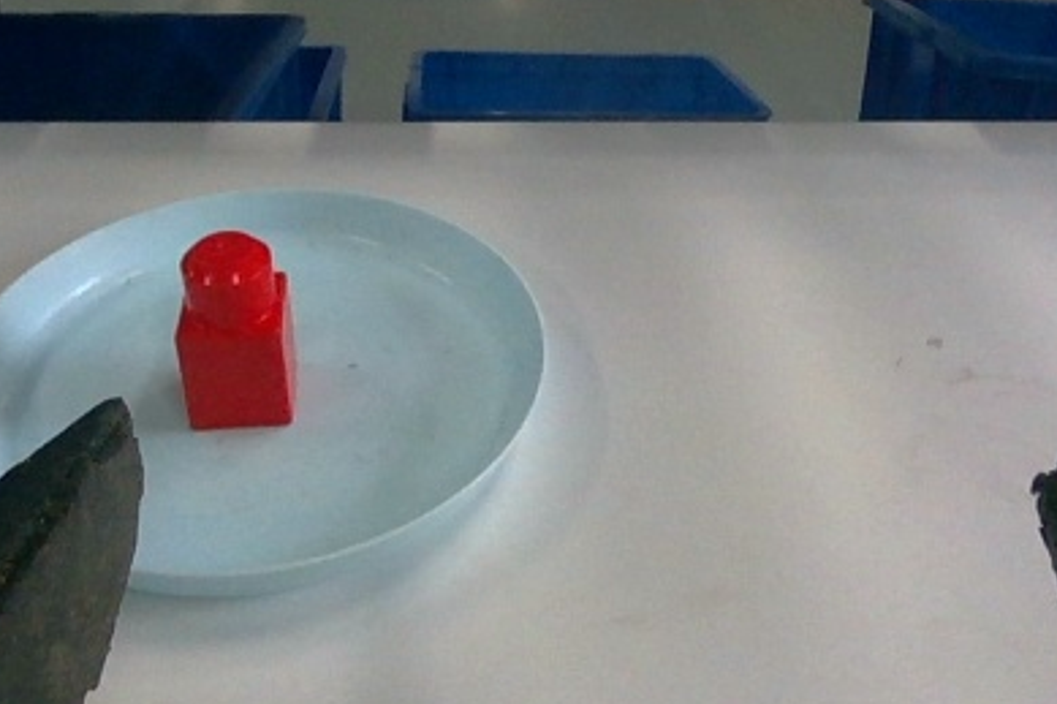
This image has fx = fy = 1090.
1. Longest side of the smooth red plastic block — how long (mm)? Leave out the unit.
62
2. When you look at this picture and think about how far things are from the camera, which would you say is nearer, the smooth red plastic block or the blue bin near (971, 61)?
smooth red plastic block
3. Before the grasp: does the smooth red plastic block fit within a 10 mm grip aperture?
No
